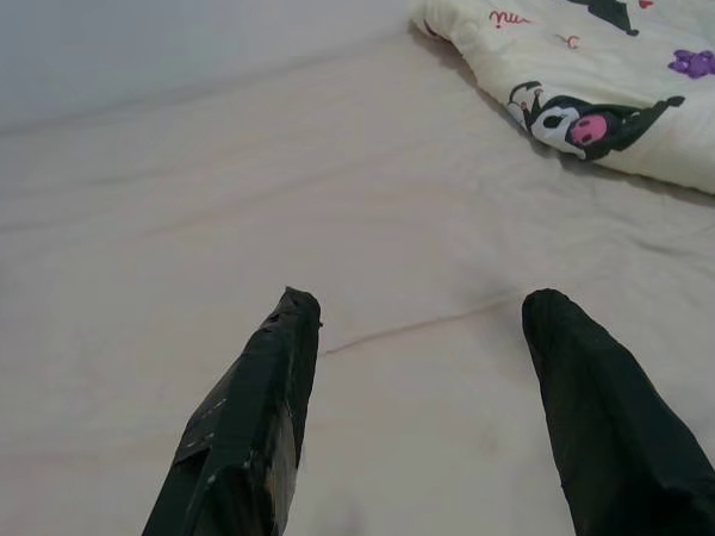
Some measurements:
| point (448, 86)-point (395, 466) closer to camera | point (395, 466) |
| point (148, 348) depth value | 0.492 m |
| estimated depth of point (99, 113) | 0.835 m |
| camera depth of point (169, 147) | 0.768 m |
